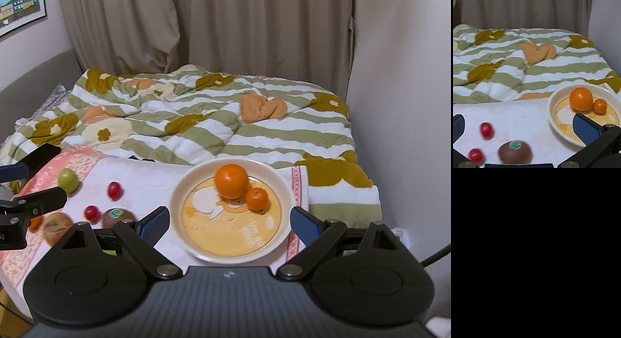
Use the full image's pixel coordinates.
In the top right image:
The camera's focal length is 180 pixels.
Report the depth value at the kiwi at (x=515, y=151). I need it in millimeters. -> 286 millimeters
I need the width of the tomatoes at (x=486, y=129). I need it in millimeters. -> 30 millimeters
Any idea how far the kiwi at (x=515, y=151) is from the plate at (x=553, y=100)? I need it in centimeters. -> 16.6 centimeters
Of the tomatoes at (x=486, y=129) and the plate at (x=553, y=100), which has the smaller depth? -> The tomatoes
